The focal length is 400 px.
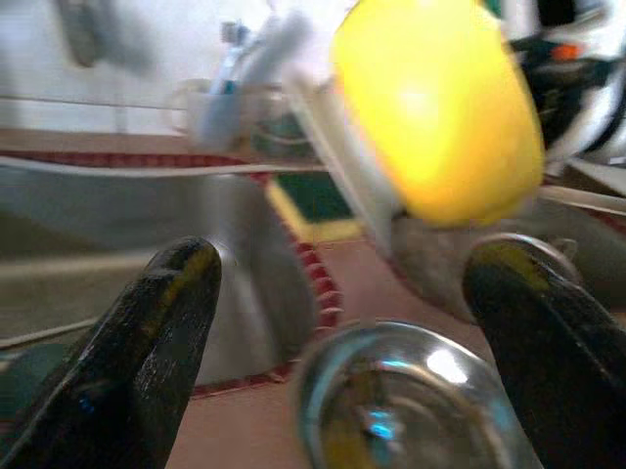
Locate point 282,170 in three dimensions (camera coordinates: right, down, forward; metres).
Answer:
(-0.044, -0.078, 0.494)

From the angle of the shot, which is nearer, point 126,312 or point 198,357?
point 126,312

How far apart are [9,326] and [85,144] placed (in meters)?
0.223

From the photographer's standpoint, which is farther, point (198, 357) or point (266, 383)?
point (266, 383)

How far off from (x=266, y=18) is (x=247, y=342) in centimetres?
36.2

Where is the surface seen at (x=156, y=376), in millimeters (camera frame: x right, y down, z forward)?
(-26, 24, 64)

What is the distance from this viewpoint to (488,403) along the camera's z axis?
0.814 ft

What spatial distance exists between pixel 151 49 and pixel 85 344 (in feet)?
1.663

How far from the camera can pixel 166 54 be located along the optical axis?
0.484 metres

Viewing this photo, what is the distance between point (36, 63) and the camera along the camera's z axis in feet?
1.455

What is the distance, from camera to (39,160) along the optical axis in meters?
0.428

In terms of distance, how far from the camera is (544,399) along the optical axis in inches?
2.82

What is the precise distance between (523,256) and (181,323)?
0.244 ft

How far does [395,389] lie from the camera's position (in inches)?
10.15

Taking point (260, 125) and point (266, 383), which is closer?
point (266, 383)

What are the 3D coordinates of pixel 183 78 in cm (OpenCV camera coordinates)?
(-17.3, -19.8, 50.6)

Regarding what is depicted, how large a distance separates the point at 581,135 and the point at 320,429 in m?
0.211

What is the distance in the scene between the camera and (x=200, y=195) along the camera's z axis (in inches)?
19.74

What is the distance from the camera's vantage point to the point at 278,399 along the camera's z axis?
0.783ft

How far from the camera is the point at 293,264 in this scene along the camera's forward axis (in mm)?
387

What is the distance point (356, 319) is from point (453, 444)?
107 millimetres

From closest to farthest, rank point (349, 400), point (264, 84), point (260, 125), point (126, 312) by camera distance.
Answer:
point (126, 312) < point (349, 400) < point (260, 125) < point (264, 84)

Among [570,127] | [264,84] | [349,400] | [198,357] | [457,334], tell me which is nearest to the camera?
[198,357]
